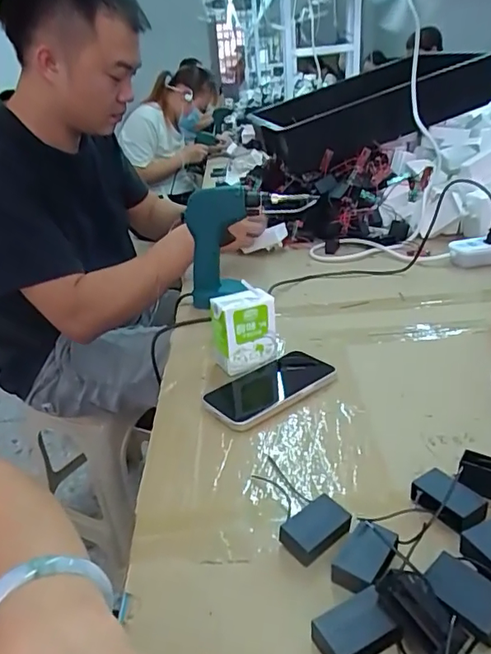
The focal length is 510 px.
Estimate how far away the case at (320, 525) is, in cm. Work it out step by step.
Endpoints: (288, 551), (340, 506)
Actual span ≈ 5.0 cm
Span in the image = √((340 - 288)² + (551 - 506)²) = 69 px
Depth = focal length × actual span / span in the image = 510 × 5.0 / 69 = 37.0 cm
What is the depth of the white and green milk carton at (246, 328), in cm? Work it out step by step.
Endpoints: (243, 280), (243, 374)
Actual span ≈ 10.9 cm
Span in the image = 374 - 280 = 94 px
Depth = focal length × actual span / span in the image = 510 × 10.9 / 94 = 59.1 cm
